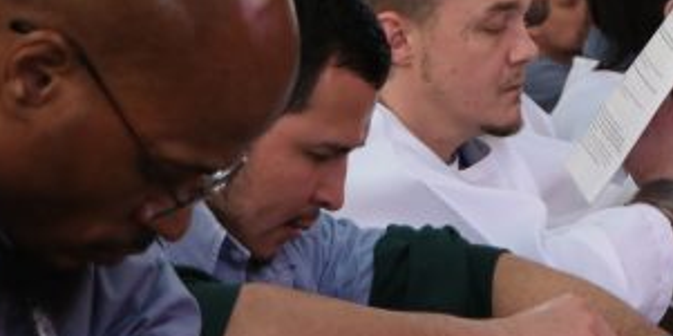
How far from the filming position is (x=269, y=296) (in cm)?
235

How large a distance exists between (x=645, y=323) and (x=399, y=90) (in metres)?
0.77

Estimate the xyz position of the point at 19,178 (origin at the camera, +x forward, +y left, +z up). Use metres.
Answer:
(1.82, 0.25, -0.01)

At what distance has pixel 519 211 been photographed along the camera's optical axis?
134 inches

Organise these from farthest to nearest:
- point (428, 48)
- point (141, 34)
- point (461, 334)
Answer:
point (428, 48) > point (461, 334) > point (141, 34)

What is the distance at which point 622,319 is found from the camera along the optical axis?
2.87 m

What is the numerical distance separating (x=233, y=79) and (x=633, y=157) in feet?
6.06

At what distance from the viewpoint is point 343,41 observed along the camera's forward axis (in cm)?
267

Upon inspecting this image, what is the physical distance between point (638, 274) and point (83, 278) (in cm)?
141

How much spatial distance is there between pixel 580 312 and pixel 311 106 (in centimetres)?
38

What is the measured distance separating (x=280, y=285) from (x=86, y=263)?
62cm

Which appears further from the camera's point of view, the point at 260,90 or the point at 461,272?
the point at 461,272

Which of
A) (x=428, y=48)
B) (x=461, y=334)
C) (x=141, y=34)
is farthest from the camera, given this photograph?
(x=428, y=48)

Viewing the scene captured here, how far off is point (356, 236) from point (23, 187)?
115 centimetres

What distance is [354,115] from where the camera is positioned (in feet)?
8.74

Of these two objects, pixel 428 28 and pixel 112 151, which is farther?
pixel 428 28

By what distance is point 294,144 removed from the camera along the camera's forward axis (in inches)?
103

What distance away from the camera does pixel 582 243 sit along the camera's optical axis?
3252 mm

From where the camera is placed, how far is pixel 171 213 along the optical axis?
1.89m

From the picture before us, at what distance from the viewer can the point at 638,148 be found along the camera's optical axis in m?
3.56

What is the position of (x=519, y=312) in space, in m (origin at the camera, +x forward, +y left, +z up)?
(2.69, -0.21, -0.17)

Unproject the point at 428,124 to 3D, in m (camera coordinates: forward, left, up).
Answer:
(3.51, -0.14, 0.07)

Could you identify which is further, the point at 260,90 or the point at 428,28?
the point at 428,28
